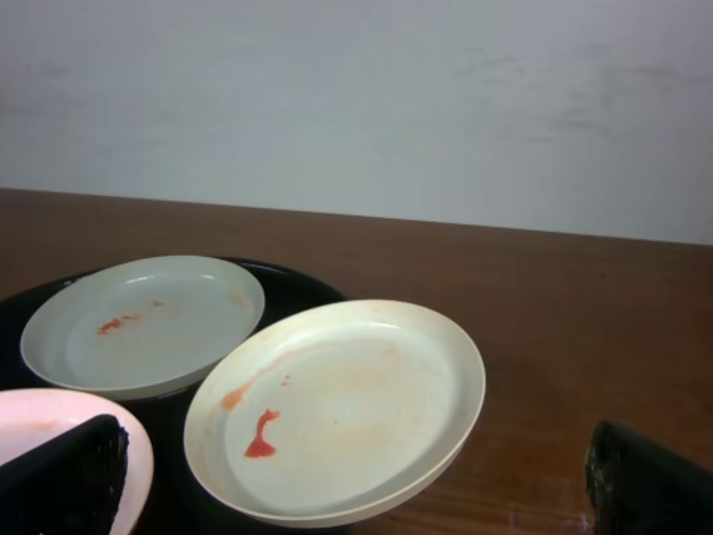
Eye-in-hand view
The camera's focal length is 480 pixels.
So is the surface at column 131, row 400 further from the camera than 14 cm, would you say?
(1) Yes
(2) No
1
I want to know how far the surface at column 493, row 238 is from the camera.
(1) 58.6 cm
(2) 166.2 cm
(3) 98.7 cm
1
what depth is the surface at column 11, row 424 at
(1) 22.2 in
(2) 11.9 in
2
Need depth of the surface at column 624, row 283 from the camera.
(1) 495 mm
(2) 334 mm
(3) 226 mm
1
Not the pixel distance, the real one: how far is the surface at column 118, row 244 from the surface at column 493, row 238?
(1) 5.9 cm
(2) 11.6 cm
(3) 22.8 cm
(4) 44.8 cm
4
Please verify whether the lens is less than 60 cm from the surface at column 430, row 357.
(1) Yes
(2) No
1
